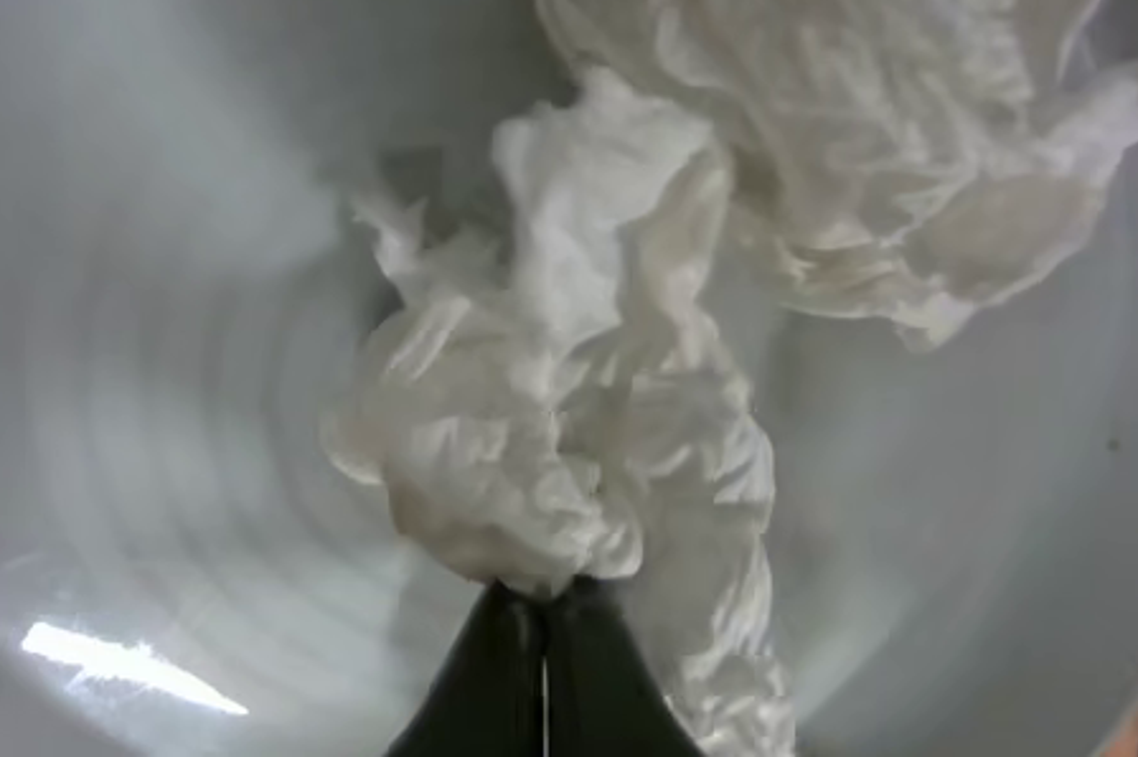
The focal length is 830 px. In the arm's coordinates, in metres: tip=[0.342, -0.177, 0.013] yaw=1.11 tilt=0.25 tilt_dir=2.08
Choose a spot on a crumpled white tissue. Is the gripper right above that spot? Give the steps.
Crumpled white tissue: pixel (562, 389)
Going straight down, the gripper lands at: (527, 515)
Offset right in the picture ≈ 0.003 m
Offset up in the picture ≈ 0.023 m
Picture right, in the arm's axes = (cos(yaw), sin(yaw)) = (cos(1.11), sin(1.11)) = (0.445, 0.896)
Picture up, in the arm's axes = (-sin(yaw), cos(yaw)) = (-0.896, 0.445)
Move = offset right × picture right + offset up × picture up = 0.003 × (0.445, 0.896) + 0.023 × (-0.896, 0.445) = (-0.019, 0.013) m
New position = tip + move = (0.342, -0.177) + (-0.019, 0.013) = (0.323, -0.164) m
Length of the move = √((-0.019)² + 0.013²) = 0.023 m
Lined up (within 0.02 m)? 0.023 ≥ 0.02, so no
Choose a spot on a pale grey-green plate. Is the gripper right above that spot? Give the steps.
Pale grey-green plate: pixel (19, 275)
Going straight down, the gripper lands at: (527, 515)
Offset right in the picture ≈ -0.058 m
Offset up in the picture ≈ 0.035 m
Picture right, in the arm's axes = (cos(yaw), sin(yaw)) = (cos(1.11), sin(1.11)) = (0.445, 0.896)
Picture up, in the arm's axes = (-sin(yaw), cos(yaw)) = (-0.896, 0.445)
Move = offset right × picture right + offset up × picture up = -0.058 × (0.445, 0.896) + 0.035 × (-0.896, 0.445) = (-0.057, -0.036) m
New position = tip + move = (0.342, -0.177) + (-0.057, -0.036) = (0.285, -0.213) m
Length of the move = √((-0.057)² + (-0.036)²) = 0.067 m
Lined up (within 0.02 m)? 0.067 ≥ 0.02, so no
